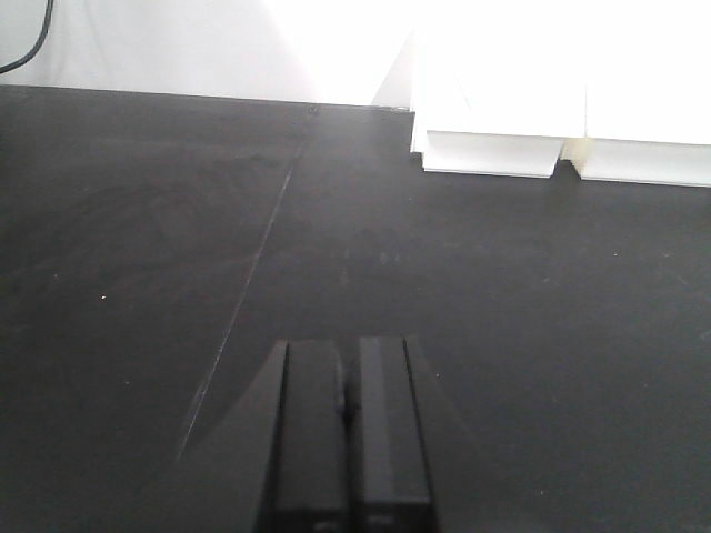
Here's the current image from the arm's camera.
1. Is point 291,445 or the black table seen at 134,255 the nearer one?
point 291,445
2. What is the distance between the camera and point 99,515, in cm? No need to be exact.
25
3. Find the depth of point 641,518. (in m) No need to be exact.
0.25
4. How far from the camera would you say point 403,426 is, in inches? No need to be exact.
3
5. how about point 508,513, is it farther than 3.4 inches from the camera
No
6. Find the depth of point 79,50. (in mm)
745
